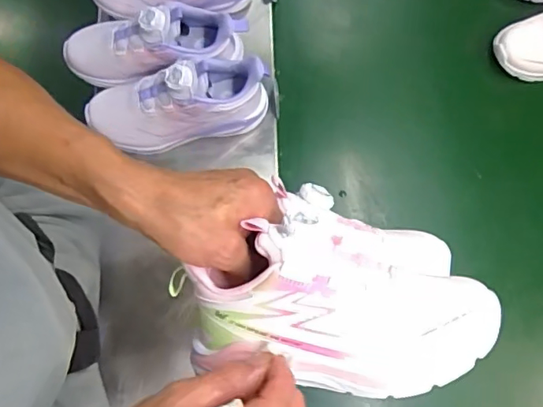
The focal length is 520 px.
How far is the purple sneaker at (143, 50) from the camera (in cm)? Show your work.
Opposite edges: (65, 61), (246, 22)
Actual size across the view ≈ 22.7 cm
Apparent size = √((246 - 65)² + (61 - 22)²) = 185 px
Distance from the camera = focal length × actual size / apparent size = 520 × 22.7 / 185 = 63.8 cm
